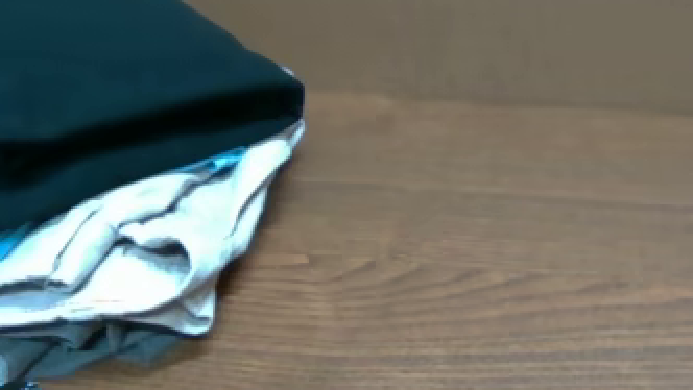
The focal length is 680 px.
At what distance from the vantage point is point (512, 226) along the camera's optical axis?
1.429 feet

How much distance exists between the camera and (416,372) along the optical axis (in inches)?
12.95

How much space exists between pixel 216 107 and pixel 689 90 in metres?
0.418

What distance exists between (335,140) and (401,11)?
12.8cm

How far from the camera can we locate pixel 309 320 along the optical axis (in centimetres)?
36.0

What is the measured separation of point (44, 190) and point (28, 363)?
79 mm

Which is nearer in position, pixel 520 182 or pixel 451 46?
pixel 520 182

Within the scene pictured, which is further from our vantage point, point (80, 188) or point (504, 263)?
point (504, 263)

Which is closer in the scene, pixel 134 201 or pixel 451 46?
pixel 134 201

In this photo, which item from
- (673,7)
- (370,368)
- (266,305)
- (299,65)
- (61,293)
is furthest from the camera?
(299,65)

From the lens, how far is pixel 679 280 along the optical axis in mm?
388

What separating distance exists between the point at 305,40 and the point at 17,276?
1.174ft

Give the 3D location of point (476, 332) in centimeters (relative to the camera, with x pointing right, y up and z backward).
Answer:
(6.8, -7.2, -35.2)

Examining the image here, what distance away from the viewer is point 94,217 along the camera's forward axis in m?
0.328

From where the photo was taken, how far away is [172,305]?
1.023 ft

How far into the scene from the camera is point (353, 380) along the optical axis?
0.324 m

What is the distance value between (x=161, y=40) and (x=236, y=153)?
78mm

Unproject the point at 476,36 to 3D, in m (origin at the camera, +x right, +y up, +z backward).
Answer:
(0.111, 0.135, -0.569)

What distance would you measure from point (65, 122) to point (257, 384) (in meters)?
0.153

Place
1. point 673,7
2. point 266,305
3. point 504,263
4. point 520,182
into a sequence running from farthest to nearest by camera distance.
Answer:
point 673,7, point 520,182, point 504,263, point 266,305

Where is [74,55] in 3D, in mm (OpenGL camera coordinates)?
(-141, 73, -357)

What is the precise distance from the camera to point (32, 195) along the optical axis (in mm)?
319

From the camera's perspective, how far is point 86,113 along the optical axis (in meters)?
0.330
